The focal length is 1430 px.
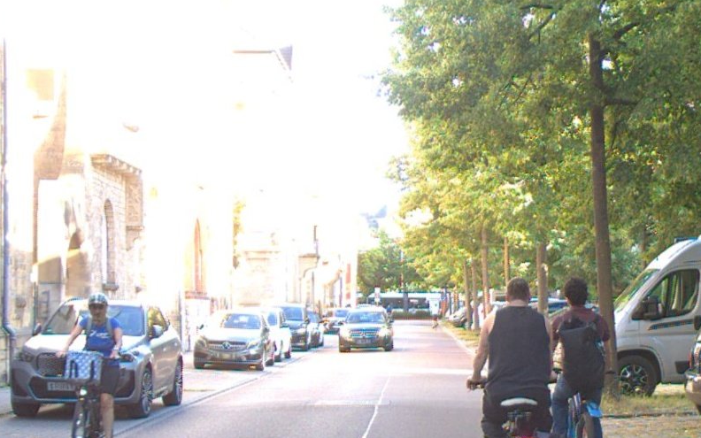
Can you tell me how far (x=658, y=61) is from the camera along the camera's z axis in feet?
65.0

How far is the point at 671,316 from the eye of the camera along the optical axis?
2188cm

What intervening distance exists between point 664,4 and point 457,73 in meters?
4.45

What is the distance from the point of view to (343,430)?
17.8 metres

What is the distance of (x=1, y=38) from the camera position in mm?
27536

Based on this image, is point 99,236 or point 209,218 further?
point 209,218

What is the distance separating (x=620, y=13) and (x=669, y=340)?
4917 mm

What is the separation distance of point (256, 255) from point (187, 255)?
29752 millimetres

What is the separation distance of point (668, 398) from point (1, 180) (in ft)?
44.3

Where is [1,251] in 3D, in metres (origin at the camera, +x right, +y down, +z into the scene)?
(-6.46, 0.60, 27.37)

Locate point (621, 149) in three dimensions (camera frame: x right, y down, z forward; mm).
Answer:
(3866, -963, 20203)

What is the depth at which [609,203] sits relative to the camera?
2101 cm

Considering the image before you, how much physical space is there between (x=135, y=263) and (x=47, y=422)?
20.3 m

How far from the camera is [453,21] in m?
19.8

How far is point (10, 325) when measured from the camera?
27.4 metres

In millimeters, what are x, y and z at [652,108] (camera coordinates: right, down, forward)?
(4016, -1405, 18841)

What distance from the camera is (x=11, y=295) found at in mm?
27648

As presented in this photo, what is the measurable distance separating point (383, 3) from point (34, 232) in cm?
1045

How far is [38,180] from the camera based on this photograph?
34800 mm
